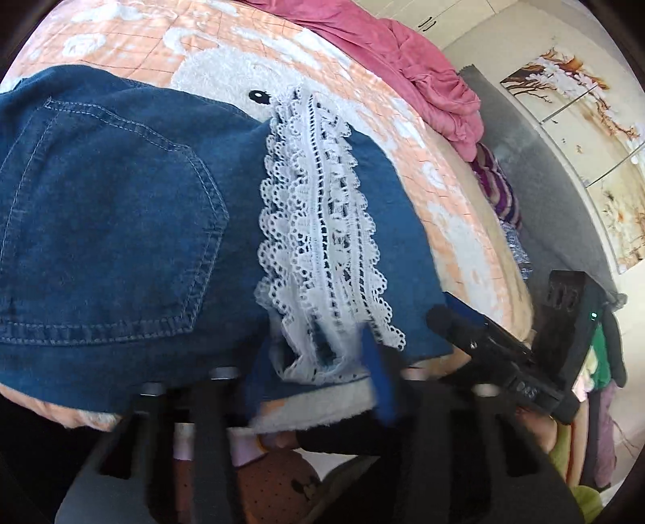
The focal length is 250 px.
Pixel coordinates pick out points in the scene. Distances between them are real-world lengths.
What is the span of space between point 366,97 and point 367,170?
30.6 cm

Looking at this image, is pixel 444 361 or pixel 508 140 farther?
pixel 508 140

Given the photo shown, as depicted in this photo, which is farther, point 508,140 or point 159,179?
point 508,140

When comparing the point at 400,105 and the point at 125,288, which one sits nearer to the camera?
the point at 125,288

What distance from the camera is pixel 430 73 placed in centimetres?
65.6

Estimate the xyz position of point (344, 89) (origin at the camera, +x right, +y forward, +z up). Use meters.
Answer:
(0.043, 0.349, 0.306)

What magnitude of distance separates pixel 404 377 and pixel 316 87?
14.44 inches

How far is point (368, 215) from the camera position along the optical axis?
7.15 inches

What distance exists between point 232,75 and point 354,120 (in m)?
0.185

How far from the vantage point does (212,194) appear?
0.116 m

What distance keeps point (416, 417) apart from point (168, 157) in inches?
6.20

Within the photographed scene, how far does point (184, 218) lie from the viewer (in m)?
0.105

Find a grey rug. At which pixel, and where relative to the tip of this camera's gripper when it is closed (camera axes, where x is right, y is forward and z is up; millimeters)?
(520, 161), offset (1289, 962, 707)

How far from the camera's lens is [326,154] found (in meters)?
0.154

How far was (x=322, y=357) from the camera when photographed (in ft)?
0.387

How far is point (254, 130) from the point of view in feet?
0.474

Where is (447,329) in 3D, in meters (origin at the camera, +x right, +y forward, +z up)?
(0.088, 0.151, -0.044)

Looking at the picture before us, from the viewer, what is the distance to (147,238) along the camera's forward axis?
9.2 centimetres
